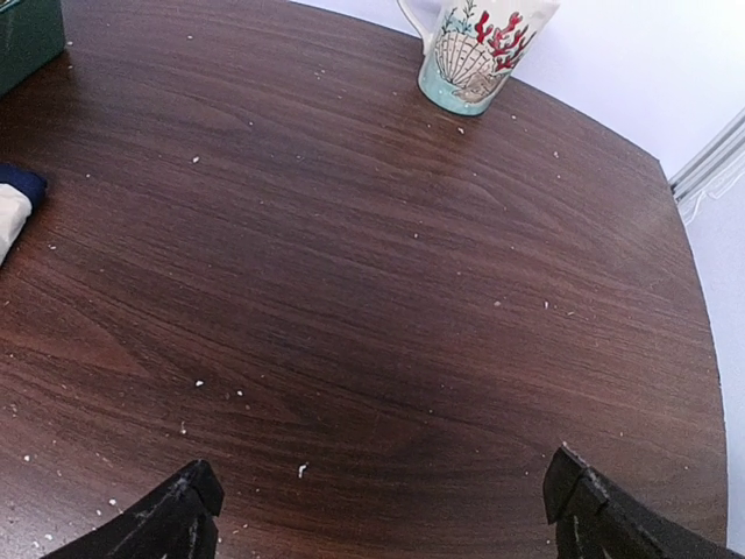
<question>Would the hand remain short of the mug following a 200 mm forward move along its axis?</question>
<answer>Yes.</answer>
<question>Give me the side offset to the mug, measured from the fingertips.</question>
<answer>Right by 81 mm.</answer>
